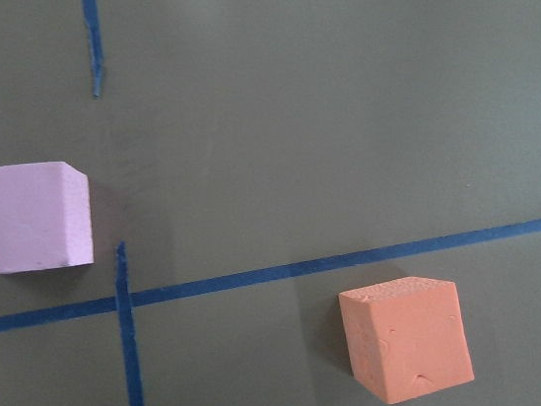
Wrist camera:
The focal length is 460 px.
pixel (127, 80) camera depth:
31.6 cm
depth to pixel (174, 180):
31.5 cm
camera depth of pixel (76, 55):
31.1 cm
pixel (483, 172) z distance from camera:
35.8 cm
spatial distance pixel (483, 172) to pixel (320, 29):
16.9 cm
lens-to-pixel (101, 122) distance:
31.0 cm
